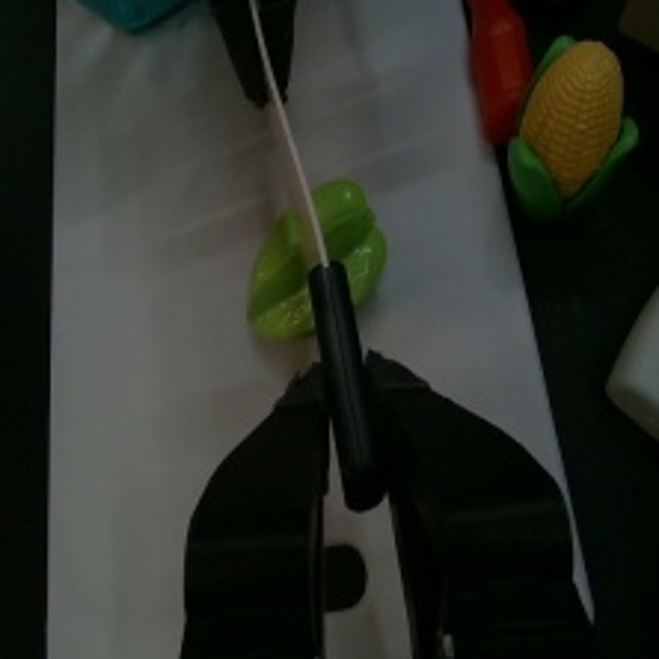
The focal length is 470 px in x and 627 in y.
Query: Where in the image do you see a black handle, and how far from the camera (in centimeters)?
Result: (336, 393), 12 centimetres
